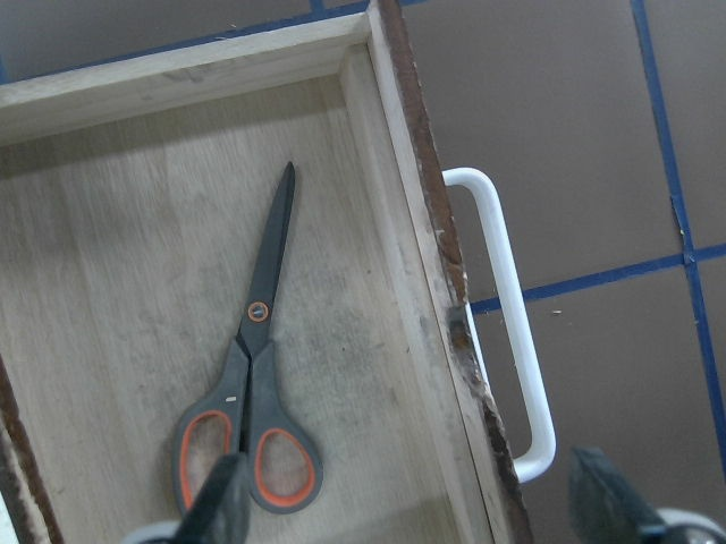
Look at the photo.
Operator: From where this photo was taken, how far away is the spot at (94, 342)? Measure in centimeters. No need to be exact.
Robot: About 27 centimeters from the camera.
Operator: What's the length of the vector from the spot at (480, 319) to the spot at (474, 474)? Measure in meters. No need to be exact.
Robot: Looks like 0.16 meters.
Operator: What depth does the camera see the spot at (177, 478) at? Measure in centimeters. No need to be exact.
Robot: The camera is 27 centimeters from the spot at (177, 478).
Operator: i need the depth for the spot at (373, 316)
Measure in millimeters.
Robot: About 294 millimeters from the camera.
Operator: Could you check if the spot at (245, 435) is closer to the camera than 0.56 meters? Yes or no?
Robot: yes
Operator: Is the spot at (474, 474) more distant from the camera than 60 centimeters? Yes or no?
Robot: no
